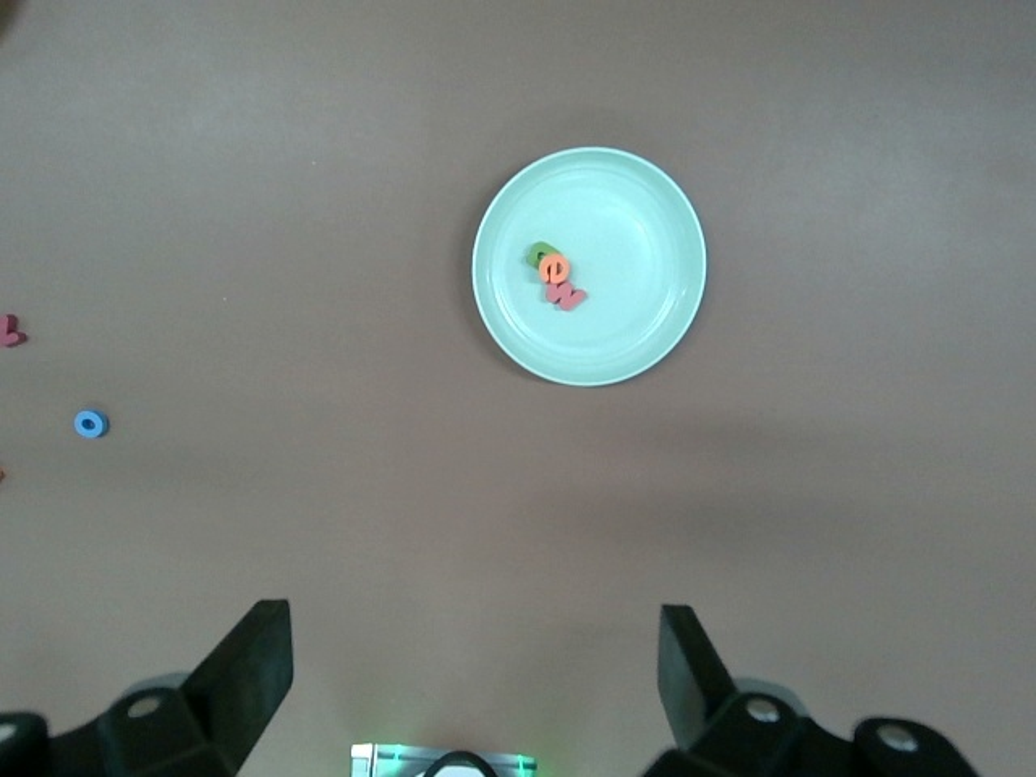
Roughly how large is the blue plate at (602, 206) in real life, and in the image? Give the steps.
Real span ≈ 19.7 cm
Edge pixels: (589, 148), (589, 384)
Apparent span = 384 - 148 = 236 px
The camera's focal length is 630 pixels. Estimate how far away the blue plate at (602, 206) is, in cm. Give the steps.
Distance from the camera = focal length * real span / apparent span = 630 * 19.7 / 236 = 52.6 cm
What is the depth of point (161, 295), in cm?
54.2
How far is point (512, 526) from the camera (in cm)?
60.3
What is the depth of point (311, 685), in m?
0.635
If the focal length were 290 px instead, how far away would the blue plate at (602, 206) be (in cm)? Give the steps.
Distance from the camera = focal length * real span / apparent span = 290 * 19.7 / 236 = 24.2 cm
